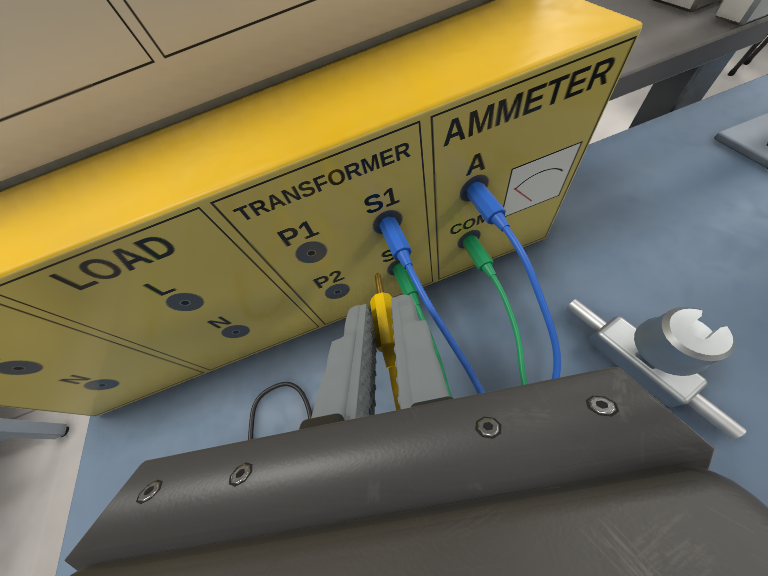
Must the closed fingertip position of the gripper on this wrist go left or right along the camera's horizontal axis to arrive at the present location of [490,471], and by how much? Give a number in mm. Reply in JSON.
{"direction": "right", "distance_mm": 18}

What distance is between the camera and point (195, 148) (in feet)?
0.540

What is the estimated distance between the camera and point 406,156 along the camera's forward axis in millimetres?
160

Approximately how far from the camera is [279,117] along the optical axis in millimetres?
164

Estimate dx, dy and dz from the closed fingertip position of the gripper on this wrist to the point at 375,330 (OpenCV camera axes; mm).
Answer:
(-4, 7, -4)

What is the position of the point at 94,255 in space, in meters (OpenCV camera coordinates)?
(-0.149, -0.017, 0.147)

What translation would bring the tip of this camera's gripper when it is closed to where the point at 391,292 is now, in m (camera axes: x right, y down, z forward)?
(0.007, -0.011, 0.120)

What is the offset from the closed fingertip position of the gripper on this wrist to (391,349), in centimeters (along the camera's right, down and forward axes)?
(0.4, 1.5, -1.1)

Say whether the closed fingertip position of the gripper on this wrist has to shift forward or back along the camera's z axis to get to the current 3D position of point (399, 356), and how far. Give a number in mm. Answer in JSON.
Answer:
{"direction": "back", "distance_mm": 50}

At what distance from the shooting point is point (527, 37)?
157 mm

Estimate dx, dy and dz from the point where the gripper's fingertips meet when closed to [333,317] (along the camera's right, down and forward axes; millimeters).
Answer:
(-48, 13, 123)

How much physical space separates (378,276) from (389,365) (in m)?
0.053

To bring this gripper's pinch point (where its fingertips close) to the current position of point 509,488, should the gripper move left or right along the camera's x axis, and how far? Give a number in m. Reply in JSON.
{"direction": "right", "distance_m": 0.020}

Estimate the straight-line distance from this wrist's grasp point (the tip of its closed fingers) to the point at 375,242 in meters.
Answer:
0.075

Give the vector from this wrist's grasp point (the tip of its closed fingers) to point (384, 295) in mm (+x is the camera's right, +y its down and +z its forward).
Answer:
(1, -11, 3)

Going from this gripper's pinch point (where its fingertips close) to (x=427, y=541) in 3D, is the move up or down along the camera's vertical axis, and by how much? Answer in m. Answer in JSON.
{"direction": "down", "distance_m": 0.020}

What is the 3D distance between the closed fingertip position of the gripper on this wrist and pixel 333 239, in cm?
7.1

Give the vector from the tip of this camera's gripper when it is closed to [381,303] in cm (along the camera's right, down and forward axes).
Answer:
(-0.1, -0.7, 0.0)
